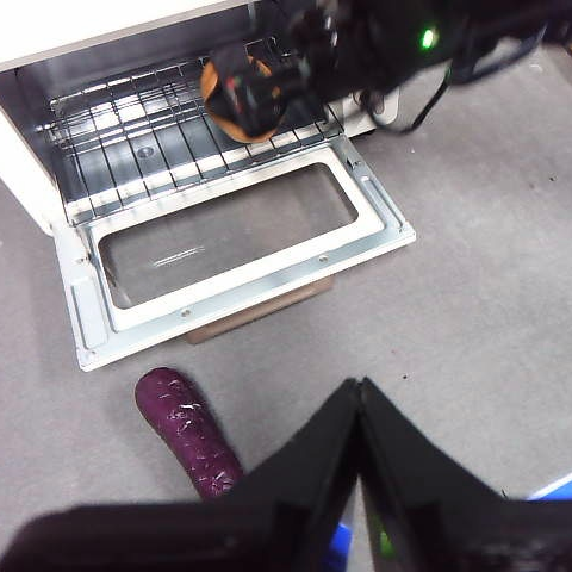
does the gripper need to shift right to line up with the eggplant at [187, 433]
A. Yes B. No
B.
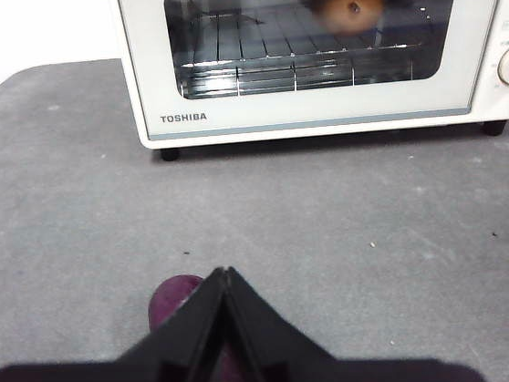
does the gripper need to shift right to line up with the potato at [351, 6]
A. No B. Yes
B.
